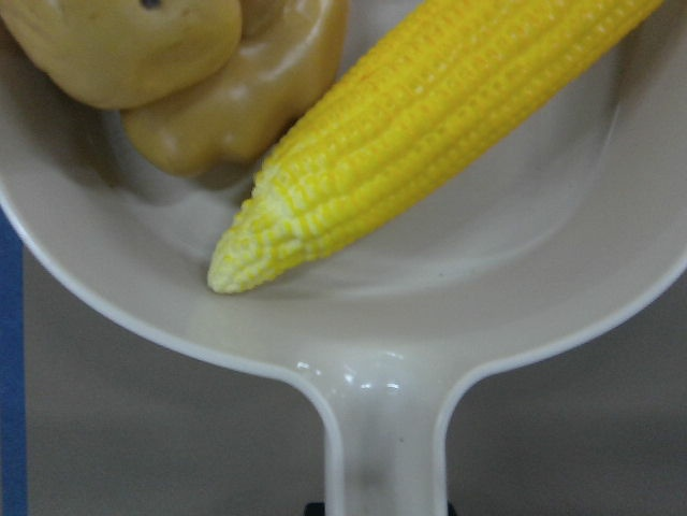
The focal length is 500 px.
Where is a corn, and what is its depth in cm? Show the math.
Pixel: (464, 69)
Opposite edges: (363, 56), (457, 171)
Apparent span = sqrt((457 - 363)^2 + (171 - 56)^2) = 149 px
Actual span: about 4.5 cm
Distance from the camera = focal length * actual span / apparent span = 500 * 4.5 / 149 = 15.1 cm
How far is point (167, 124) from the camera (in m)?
0.15
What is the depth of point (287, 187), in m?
0.15
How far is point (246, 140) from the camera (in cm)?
15.5
